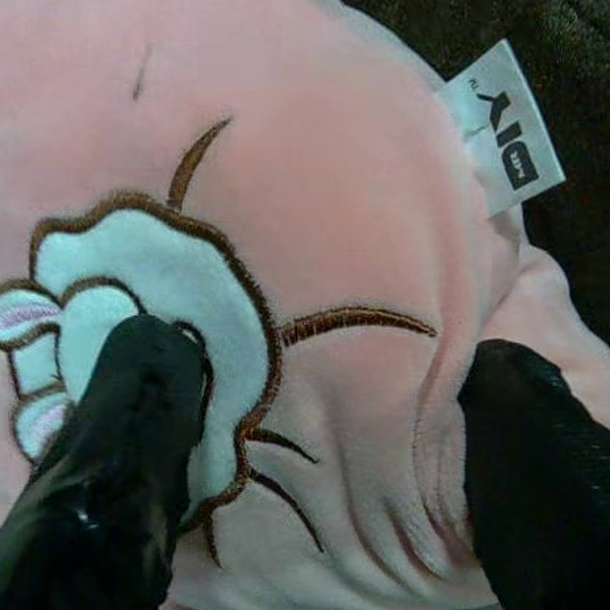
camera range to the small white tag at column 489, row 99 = 9.7 cm
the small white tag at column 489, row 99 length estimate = 2.6 cm
